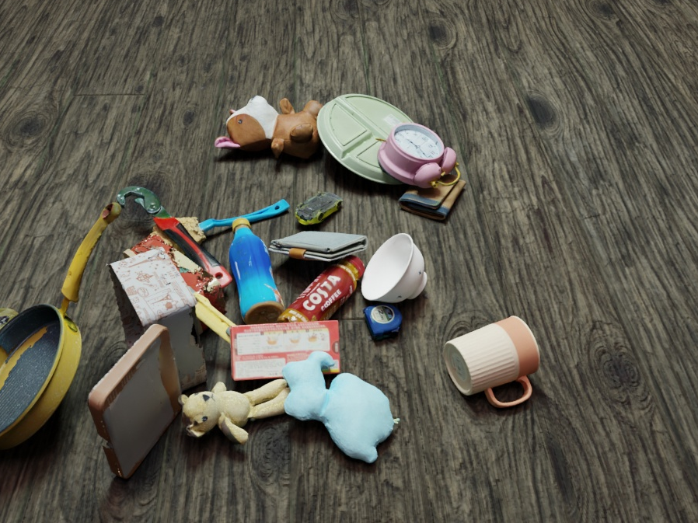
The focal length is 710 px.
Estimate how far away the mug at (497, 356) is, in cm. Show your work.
Edge pixels: (444, 362), (539, 362)
Real span ≈ 13.2 cm
Span in pixels = 539 - 444 = 95 px
Distance from the camera = focal length × real span / span in pixels = 710 × 13.2 / 95 = 98.7 cm
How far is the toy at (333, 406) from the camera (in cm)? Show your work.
Edge pixels: (283, 367), (386, 438)
Real span ≈ 16.7 cm
Span in pixels = √((386 - 283)² + (438 - 367)²) = 125 px
Distance from the camera = focal length × real span / span in pixels = 710 × 16.7 / 125 = 94.9 cm
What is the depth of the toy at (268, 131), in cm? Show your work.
Edge pixels: (216, 139), (318, 148)
Real span ≈ 19.9 cm
Span in pixels = √((318 - 216)² + (148 - 139)²) = 102 px
Distance from the camera = focal length × real span / span in pixels = 710 × 19.9 / 102 = 138.5 cm
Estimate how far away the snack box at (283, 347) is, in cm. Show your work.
Edge pixels: (231, 353), (340, 347)
Real span ≈ 15.3 cm
Span in pixels = √((340 - 231)² + (353 - 347)²) = 109 px
Distance from the camera = focal length × real span / span in pixels = 710 × 15.3 / 109 = 99.7 cm
